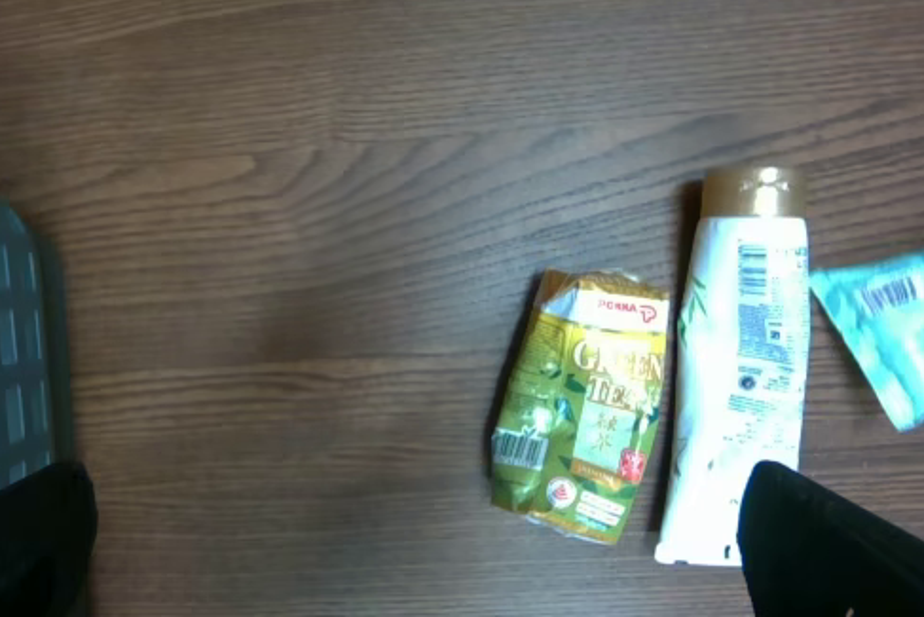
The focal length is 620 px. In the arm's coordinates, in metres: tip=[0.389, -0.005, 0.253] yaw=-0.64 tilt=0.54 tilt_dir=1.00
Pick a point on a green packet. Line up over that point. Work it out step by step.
Green packet: at (575, 433)
Where the gripper would land: (424, 372)
Error right in the image ≈ 0.077 m
Error up in the image ≈ -0.028 m
Image right, in the arm's axes = (cos(yaw), sin(yaw)) = (cos(-0.64), sin(-0.64)) = (0.802, -0.597)
Image up, in the arm's axes = (-sin(yaw), cos(yaw)) = (0.597, 0.802)
Move = error right * image right + error up * image up = 0.077 * (0.802, -0.597) + (-0.028) * (0.597, 0.802) = (0.045, -0.068) m
Goal = tip + move = (0.389, -0.005) + (0.045, -0.068) = (0.434, -0.073) m
Distance to move = sqrt(0.045^2 + (-0.068)^2) = 0.082 m
Lined up to begin with (within 0.02 m)? 0.082 >= 0.02, so no
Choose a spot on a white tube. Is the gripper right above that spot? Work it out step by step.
White tube: at (742, 321)
Where the gripper would land: (424, 372)
Error right in the image ≈ 0.159 m
Error up in the image ≈ 0.029 m
Image right, in the arm's axes = (cos(yaw), sin(yaw)) = (cos(-0.64), sin(-0.64)) = (0.802, -0.597)
Image up, in the arm's axes = (-sin(yaw), cos(yaw)) = (0.597, 0.802)
Move = error right * image right + error up * image up = 0.159 * (0.802, -0.597) + 0.029 * (0.597, 0.802) = (0.145, -0.072) m
Goal = tip + move = (0.389, -0.005) + (0.145, -0.072) = (0.534, -0.077) m
Distance to move = sqrt(0.145^2 + (-0.072)^2) = 0.162 m
Lined up (within 0.02 m)? 0.162 >= 0.02, so no
